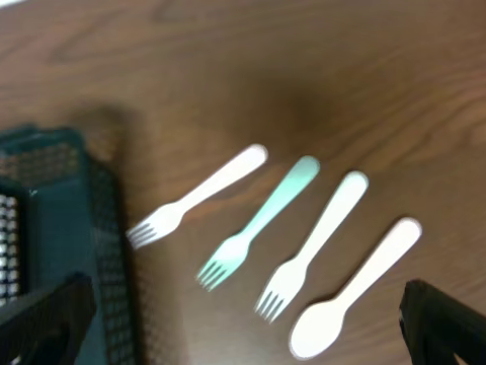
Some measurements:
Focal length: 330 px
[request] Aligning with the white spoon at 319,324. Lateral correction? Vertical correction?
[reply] It needs 0.065 metres right and 0.166 metres down.
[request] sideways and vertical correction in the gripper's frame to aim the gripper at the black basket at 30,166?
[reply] It's 0.205 metres left and 0.045 metres down.
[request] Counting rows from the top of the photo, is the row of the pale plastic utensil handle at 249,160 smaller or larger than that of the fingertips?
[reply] The row number is smaller for the pale plastic utensil handle at 249,160.
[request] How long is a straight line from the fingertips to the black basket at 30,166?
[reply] Approximately 0.300 metres.
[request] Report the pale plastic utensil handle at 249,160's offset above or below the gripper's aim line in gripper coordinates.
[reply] Move the gripper 0.050 metres down.
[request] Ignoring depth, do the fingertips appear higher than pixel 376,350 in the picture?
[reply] Yes.
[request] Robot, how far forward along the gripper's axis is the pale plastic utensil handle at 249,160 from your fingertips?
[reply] About 0.245 metres.
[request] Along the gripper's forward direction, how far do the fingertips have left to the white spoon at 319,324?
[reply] 0.141 metres forward.
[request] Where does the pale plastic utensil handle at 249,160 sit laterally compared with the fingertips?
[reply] Approximately 0.003 metres right.
